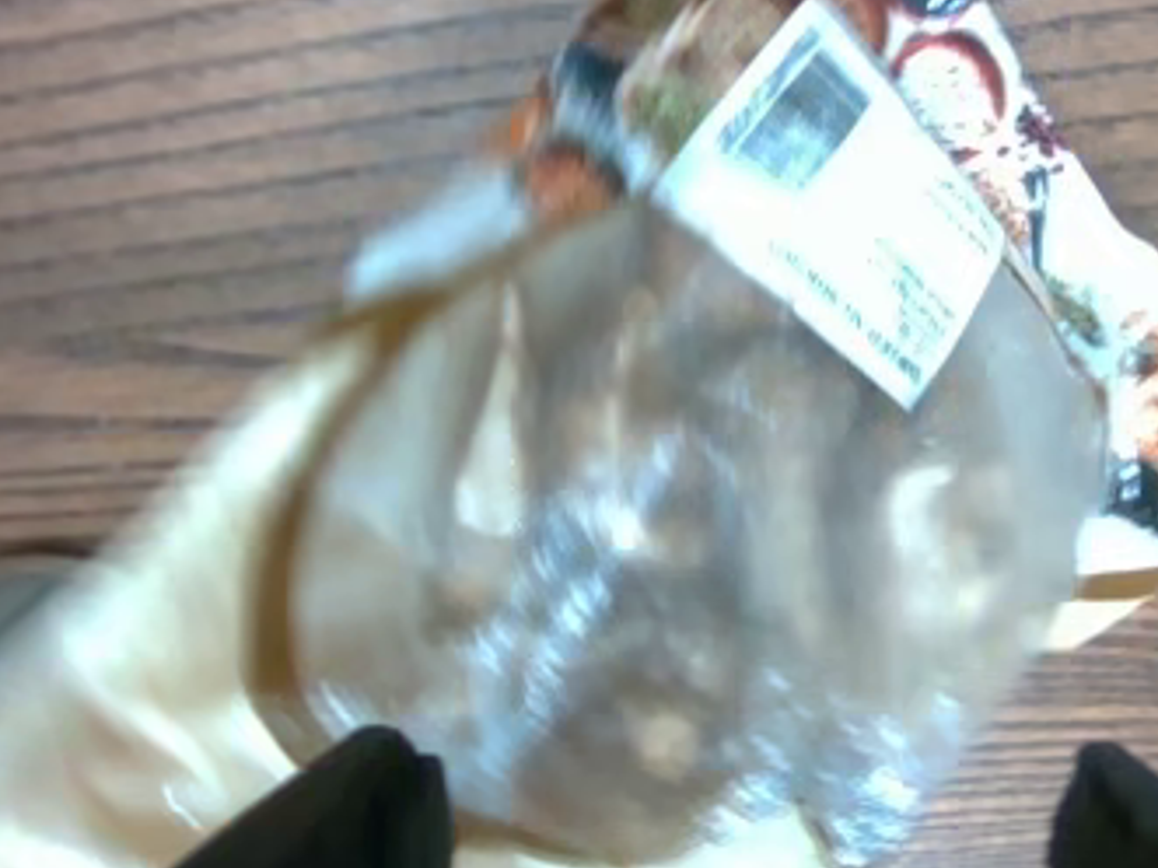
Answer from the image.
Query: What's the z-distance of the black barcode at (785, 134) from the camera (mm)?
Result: The depth is 160 millimetres.
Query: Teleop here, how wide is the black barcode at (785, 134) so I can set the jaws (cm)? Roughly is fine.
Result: The black barcode at (785, 134): about 2 centimetres.
